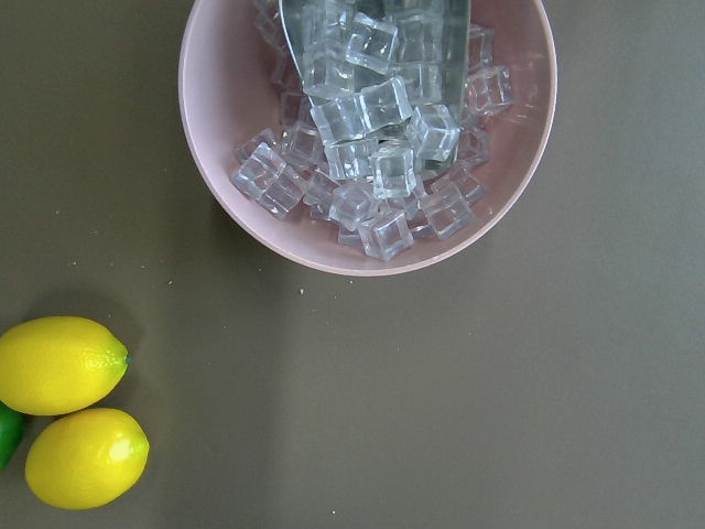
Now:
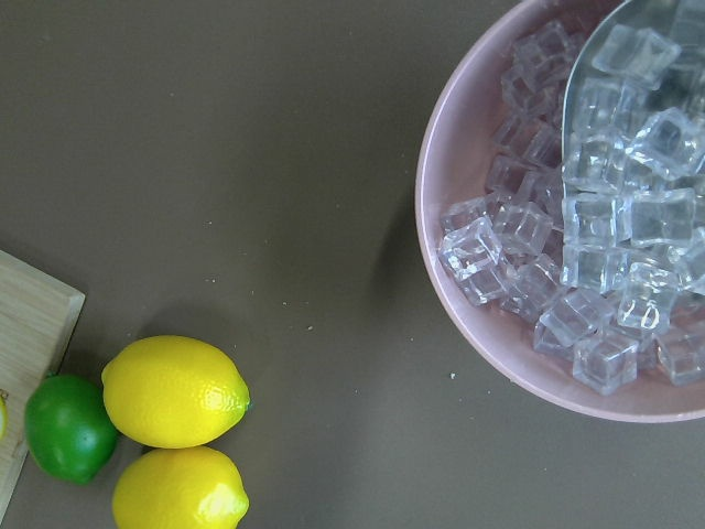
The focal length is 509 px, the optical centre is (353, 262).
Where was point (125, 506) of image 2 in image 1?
[33, 472]
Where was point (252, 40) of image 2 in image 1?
[52, 39]
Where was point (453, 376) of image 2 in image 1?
[302, 291]
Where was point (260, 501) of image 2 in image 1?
[168, 446]
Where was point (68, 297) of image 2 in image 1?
out of view
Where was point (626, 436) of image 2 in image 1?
[454, 305]
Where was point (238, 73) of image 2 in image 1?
[47, 72]
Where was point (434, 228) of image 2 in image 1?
[226, 161]
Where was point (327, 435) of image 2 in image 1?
[210, 372]
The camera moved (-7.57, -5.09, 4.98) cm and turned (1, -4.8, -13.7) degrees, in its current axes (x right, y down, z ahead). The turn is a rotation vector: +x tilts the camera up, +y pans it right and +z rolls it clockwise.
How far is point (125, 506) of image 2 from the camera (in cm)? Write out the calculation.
Same point in image 1: (33, 472)
Lens distortion: small
Without the rotation = (33, 472) rotated by (-1, 4.8, 13.7) degrees = (49, 398)
Parallax in y = 398 - 506 = -108 px
Pixels from centre = 398 - 262 = 136 px
Depth = (focal length · move down - pixels from centre · move ahead) / parallax = (509 · (-5.09) - 136 · 4.98) / (-108) = (-2590.81 - 677.28) / (-108) = -3268.09 / (-108) = 30.3 cm
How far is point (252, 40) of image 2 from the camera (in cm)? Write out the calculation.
Same point in image 1: (52, 39)
Lens distortion: small
Without the rotation = (52, 39) rotated by (-1, 4.8, 13.7) degrees = (165, 1)
Parallax in x = 165 - 252 = -87 px
Pixels from centre = 165 - 353 = -188 px
Depth = (focal length · move right - pixels from centre · move ahead) / parallax = (509 · (-7.57) - (-188) · 4.98) / (-87) = (-3853.13 - (-936.24)) / (-87) = -2916.89 / (-87) = 33.5 cm
